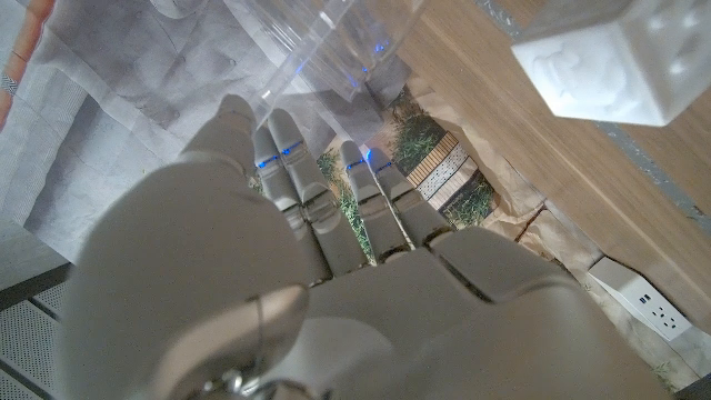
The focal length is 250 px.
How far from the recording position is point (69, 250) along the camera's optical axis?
0.607 meters

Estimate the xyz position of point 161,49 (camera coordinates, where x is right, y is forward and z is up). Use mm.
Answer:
(-367, 485, 280)

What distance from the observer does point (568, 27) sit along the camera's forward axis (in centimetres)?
10.3

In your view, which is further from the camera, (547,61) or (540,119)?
(540,119)

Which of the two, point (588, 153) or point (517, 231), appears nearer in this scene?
point (588, 153)

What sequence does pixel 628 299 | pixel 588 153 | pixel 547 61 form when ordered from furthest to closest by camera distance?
pixel 628 299, pixel 588 153, pixel 547 61

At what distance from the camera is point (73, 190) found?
1.846ft

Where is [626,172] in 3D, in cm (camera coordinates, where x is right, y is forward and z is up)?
(26.9, 24.3, 2.9)

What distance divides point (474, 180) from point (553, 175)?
0.409ft

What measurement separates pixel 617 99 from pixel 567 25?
38 millimetres

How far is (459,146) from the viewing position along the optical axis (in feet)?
1.546

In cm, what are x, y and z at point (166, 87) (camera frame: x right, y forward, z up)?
(-37.4, 50.6, 22.1)

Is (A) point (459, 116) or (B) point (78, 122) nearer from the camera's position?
(A) point (459, 116)

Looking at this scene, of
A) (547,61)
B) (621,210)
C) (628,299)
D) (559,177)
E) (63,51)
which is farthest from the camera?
(63,51)

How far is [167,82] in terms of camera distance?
50.4 centimetres

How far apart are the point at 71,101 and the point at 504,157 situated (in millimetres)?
880

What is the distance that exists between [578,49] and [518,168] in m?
0.414

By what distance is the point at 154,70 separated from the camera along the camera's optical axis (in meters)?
0.495

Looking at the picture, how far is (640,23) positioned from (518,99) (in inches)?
8.43

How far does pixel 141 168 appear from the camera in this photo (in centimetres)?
55.2

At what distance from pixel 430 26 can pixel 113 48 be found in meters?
0.596

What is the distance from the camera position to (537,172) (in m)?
0.413

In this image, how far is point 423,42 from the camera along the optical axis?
336 millimetres
